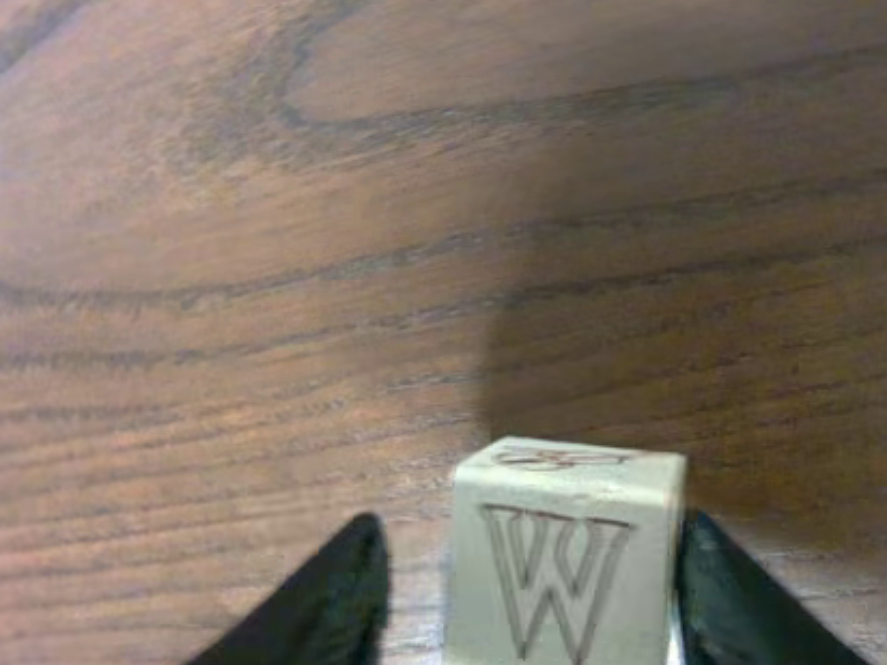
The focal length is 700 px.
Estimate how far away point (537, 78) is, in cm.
12.5
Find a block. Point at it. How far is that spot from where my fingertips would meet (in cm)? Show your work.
Where the fingertips would meet: pixel (517, 576), depth ≈ 9.5 cm
Block: pixel (565, 506), depth ≈ 9.2 cm
Forward = object depth − fingertip depth = 9.2 − 9.5 = -0.3 cm
Right of the fingertips ≈ 0.6 cm
Down from the fingertips ≈ -1.0 cm
Distance = √(forward² + right² + down²) = √((-0.3)² + 0.6² + (-1.0)²) = 1.2 cm
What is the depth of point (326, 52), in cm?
13.6
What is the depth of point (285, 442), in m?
0.14
